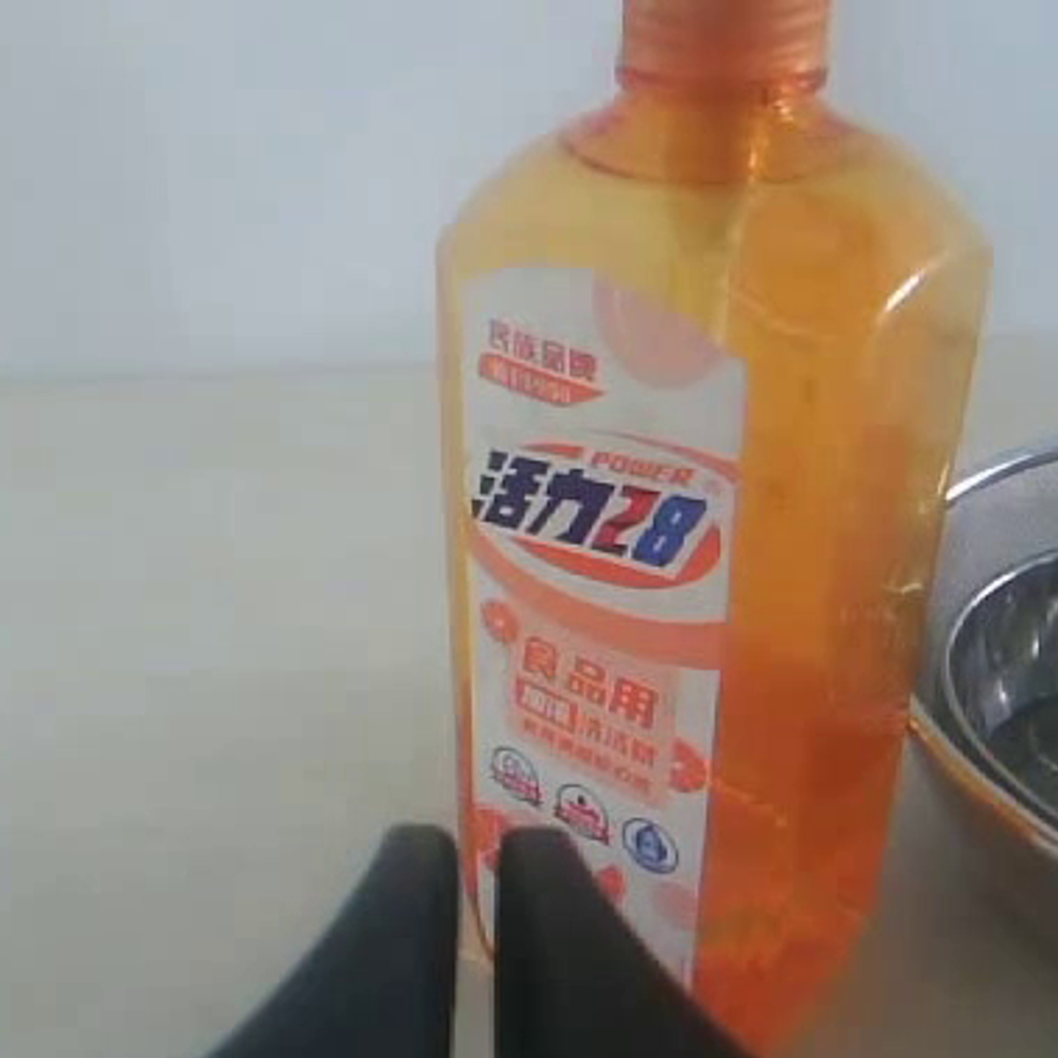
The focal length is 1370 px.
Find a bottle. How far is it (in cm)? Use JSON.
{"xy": [729, 562], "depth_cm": 24.3}
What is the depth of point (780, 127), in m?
0.229
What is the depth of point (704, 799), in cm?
27.3
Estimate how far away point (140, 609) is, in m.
0.497
